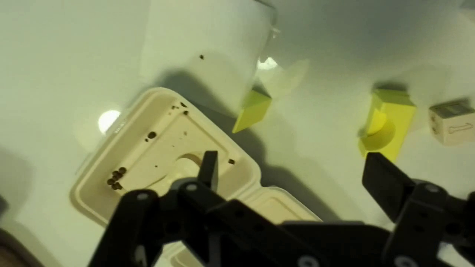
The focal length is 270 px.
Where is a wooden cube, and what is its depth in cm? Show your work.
Location: (454, 124)
Opposite edges: (448, 101), (458, 144)
Size in pixels = sqrt((458 - 448)**2 + (144 - 101)**2) = 44 px
Physical size ~ 4.6 cm
Depth = focal length * physical size / size in pixels = 270 * 4.6 / 44 = 28.2 cm
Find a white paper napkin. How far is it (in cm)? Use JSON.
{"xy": [204, 33], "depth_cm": 28.2}
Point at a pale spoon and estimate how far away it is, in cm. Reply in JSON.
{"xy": [185, 169], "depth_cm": 35.0}
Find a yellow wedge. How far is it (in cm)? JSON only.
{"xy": [254, 111], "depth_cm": 28.3}
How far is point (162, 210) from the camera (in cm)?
11.0
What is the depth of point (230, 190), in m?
0.33
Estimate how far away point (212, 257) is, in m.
0.10
